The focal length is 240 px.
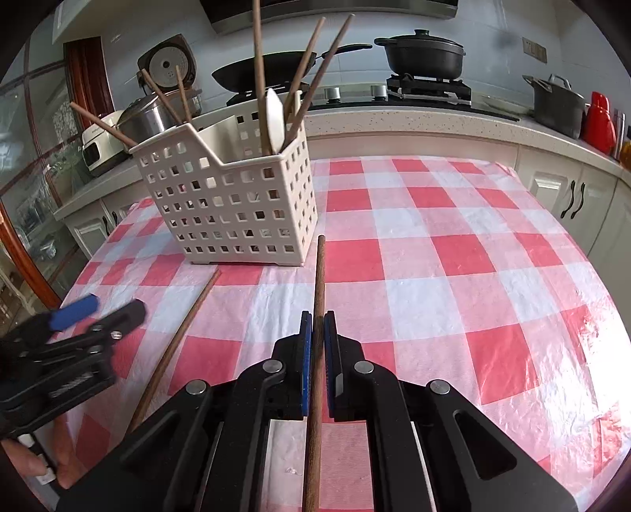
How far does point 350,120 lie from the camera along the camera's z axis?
14.39 inches

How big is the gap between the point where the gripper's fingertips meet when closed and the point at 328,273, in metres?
0.09

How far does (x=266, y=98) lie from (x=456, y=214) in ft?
0.80

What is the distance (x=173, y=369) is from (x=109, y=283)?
218mm

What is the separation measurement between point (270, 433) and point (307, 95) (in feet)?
0.81

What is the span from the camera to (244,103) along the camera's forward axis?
20.0 cm

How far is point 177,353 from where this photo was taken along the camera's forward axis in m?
0.17

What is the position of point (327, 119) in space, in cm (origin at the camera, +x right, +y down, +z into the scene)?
(1.8, -24.3, 36.8)

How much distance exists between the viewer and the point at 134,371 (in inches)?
6.19

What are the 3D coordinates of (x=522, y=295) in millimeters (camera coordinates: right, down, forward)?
(185, 31, 159)

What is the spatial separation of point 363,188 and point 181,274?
264 mm

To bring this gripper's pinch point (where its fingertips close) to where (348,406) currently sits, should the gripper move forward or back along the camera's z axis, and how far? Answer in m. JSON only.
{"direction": "back", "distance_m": 0.063}

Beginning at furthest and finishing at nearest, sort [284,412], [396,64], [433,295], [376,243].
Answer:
[396,64] → [376,243] → [433,295] → [284,412]

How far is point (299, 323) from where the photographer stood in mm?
181

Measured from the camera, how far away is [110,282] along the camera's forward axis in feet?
0.85

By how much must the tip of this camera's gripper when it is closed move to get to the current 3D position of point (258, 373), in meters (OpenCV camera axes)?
(-0.021, 0.002, -0.055)

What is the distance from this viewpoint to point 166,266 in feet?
0.86

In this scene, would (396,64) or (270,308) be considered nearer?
(270,308)

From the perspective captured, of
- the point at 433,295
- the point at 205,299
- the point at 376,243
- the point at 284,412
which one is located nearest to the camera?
the point at 284,412

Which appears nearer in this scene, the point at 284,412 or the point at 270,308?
the point at 284,412

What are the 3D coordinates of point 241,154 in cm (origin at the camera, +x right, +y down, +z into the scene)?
(-7.7, -10.9, 22.4)

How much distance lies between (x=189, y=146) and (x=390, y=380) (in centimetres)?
19.5

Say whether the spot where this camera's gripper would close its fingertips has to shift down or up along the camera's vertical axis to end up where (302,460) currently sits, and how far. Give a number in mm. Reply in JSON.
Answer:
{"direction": "down", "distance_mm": 80}

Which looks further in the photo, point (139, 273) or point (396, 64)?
point (396, 64)

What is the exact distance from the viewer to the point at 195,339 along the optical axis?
181 mm

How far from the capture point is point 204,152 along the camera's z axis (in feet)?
0.51

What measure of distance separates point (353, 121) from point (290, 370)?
1.331 ft
